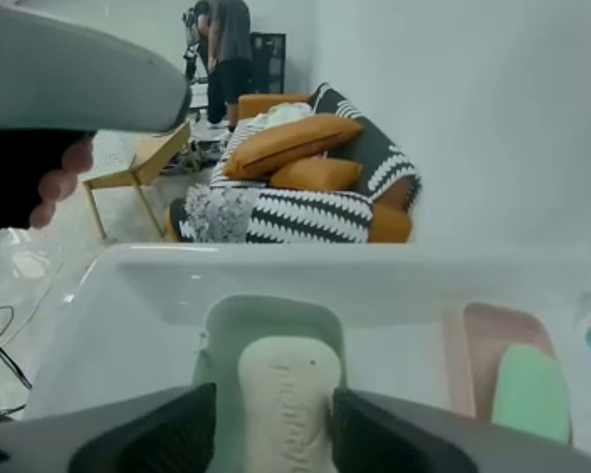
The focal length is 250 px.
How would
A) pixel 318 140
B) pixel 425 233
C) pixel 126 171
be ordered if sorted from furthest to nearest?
pixel 126 171 → pixel 318 140 → pixel 425 233

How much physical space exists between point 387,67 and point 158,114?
3.254 feet

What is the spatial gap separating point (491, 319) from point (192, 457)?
19.4cm

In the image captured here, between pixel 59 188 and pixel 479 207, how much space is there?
22.12 inches

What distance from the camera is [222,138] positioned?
2056mm

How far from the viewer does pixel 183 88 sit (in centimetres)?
7.1

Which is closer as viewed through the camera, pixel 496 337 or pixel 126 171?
pixel 496 337

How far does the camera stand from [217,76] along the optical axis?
201.1cm

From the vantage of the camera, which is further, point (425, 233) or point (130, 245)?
point (425, 233)

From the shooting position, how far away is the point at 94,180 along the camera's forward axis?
111.6cm

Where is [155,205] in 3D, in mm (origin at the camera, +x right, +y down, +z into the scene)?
(-937, -225, 1555)

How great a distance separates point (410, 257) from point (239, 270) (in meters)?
0.119

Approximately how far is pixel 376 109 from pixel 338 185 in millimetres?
392

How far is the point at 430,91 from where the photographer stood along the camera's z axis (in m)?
0.566

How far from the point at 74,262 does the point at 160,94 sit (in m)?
1.677

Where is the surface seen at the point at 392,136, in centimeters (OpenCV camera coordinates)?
(32.2, -33.5, 80.6)

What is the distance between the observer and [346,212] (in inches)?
24.84

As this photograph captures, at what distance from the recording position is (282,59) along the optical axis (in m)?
2.384

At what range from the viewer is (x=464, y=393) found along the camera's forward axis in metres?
0.115

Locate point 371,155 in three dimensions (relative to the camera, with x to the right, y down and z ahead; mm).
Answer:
(242, -259, 782)

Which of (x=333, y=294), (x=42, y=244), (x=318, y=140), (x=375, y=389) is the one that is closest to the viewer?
(x=375, y=389)

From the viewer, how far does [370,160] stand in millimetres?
782

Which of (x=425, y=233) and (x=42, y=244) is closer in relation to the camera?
(x=425, y=233)
